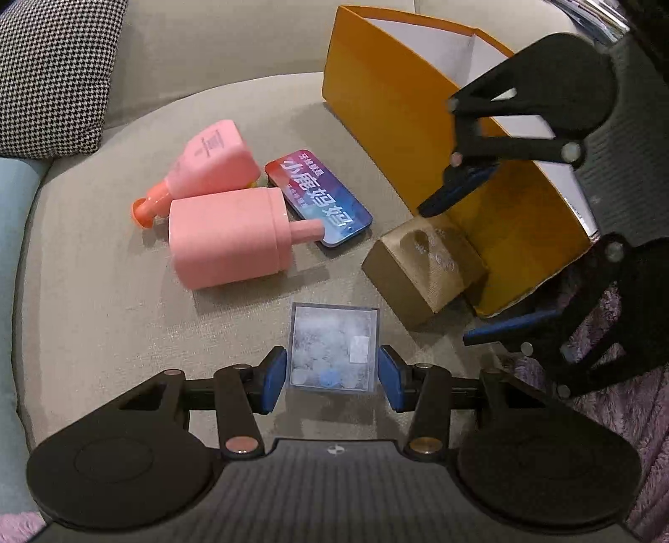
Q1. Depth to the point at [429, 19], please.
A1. 24.4 centimeters

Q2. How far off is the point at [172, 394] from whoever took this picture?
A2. 7.3 centimeters

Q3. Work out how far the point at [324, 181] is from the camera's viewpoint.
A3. 22.1 centimeters

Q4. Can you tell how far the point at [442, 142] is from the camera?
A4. 18.0 centimeters

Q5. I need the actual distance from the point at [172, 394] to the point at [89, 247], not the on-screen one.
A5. 19.6 centimeters

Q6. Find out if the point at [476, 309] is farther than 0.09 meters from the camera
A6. yes

